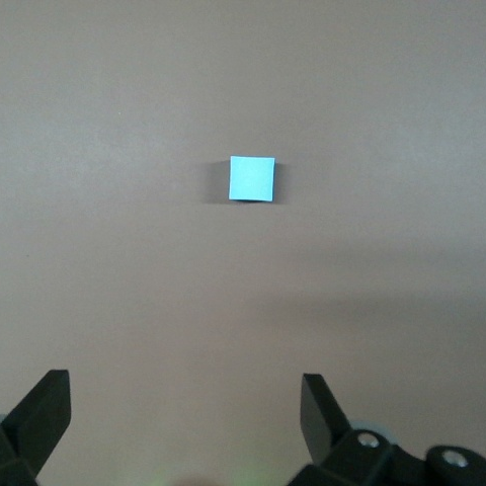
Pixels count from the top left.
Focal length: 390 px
Q: Could a parallel gripper set to 30 mm close around the blue block at (251,172)? Return JSON.
A: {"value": false}
